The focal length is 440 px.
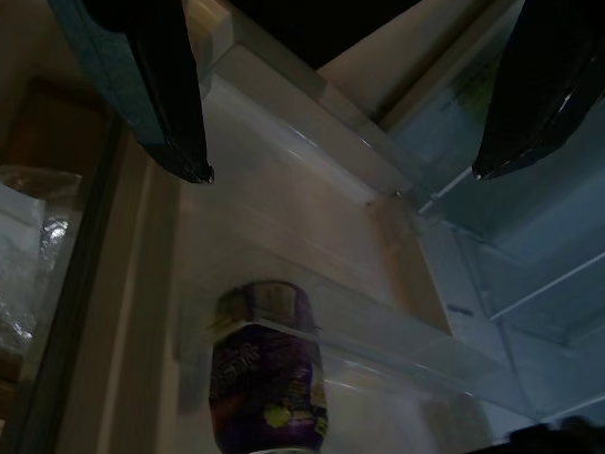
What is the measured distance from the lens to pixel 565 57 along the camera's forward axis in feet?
0.238

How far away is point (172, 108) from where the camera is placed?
0.079 metres

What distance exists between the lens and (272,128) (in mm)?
553

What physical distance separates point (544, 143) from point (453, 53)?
0.858 m

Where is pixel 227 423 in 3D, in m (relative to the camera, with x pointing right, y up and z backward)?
(-0.040, -0.105, -0.234)

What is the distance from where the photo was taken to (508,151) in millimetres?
93

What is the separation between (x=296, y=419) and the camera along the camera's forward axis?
23.2 cm

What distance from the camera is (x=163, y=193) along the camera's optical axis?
1.127 feet

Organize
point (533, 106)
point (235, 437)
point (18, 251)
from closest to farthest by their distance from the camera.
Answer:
point (533, 106), point (235, 437), point (18, 251)

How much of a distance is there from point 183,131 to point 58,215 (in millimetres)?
642

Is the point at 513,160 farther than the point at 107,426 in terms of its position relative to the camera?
No

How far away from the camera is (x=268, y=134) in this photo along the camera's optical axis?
55.8 centimetres

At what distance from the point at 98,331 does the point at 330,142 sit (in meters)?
0.421

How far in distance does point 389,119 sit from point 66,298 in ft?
2.550

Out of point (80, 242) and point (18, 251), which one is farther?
point (18, 251)

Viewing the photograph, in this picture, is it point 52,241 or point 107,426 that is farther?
point 52,241

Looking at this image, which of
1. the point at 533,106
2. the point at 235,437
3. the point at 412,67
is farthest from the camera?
the point at 412,67

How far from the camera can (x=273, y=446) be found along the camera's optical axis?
224mm

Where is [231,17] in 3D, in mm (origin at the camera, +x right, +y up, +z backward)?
(-75, 223, -470)

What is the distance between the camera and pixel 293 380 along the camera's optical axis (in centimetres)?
24.5

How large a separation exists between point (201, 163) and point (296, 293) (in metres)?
0.200

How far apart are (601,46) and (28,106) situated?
0.919 meters

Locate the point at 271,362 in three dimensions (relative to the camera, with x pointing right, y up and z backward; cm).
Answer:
(-1.7, -7.6, -24.8)
